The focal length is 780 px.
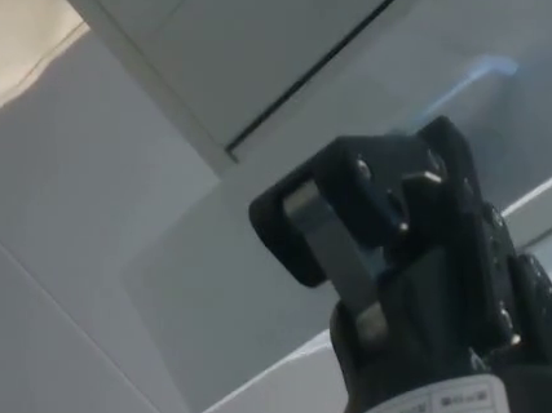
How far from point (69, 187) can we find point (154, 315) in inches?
39.10

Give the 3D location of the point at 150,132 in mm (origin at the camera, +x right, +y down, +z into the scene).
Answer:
(-198, -117, 1282)

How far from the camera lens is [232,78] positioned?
1.541 ft

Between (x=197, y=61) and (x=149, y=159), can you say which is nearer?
(x=197, y=61)

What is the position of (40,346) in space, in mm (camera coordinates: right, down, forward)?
(-385, 231, 1314)

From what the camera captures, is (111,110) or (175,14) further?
(111,110)

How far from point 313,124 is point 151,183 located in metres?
1.05

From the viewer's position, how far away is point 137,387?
4.293 ft

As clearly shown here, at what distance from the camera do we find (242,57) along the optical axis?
0.46 m

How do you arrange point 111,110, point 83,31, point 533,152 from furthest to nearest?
point 111,110
point 83,31
point 533,152

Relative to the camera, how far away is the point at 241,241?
30.7 centimetres

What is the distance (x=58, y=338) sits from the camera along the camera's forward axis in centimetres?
131.2

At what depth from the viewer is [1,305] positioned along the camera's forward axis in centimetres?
131.4

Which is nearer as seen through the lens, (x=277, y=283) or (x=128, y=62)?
(x=277, y=283)

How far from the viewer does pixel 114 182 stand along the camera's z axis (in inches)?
50.84

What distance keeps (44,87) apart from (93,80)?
77 mm

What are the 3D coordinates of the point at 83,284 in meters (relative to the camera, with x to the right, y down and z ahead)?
(-0.313, 0.129, 1.305)

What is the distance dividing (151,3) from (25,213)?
0.90 metres

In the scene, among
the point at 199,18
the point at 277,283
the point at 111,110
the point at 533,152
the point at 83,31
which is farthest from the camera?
the point at 111,110

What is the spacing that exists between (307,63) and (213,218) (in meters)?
0.17

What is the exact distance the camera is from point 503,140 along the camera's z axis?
0.25 metres

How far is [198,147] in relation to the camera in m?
0.48

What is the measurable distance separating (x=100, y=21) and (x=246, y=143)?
0.387ft
